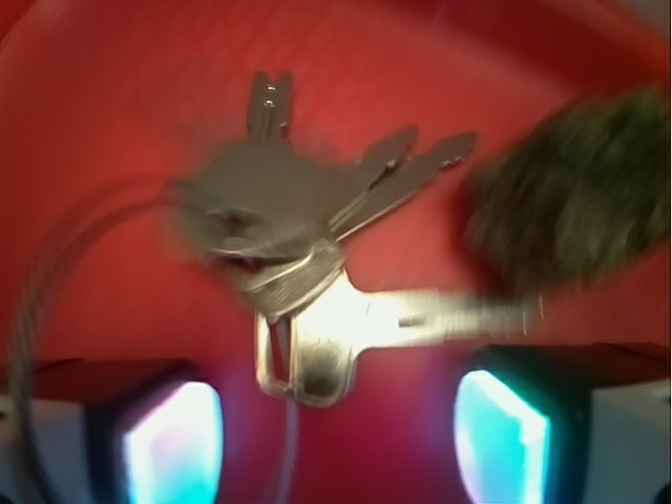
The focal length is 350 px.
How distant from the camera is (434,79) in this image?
0.272 ft

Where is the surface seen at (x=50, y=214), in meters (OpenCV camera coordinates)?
(-0.059, -0.009, 0.073)

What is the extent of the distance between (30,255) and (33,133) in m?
0.030

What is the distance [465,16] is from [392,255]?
0.204 feet

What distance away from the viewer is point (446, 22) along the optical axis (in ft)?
0.270

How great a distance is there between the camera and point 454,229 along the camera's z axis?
76 millimetres

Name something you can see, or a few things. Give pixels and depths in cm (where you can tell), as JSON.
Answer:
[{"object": "brown-grey rock", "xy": [573, 193], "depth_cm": 5.2}, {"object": "silver keys", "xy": [305, 243]}, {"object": "red tray", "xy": [105, 106], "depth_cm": 7.8}]

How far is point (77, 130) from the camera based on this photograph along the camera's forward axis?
0.077 meters

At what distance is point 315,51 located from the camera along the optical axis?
0.272 ft

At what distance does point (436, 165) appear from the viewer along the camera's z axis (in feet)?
0.253

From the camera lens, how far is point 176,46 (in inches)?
3.22

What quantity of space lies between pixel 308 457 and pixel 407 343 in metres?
0.030

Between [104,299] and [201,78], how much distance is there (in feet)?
0.181

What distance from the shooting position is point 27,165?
0.075 metres

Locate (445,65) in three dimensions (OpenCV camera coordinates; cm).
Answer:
(3.2, -4.8, 8.4)
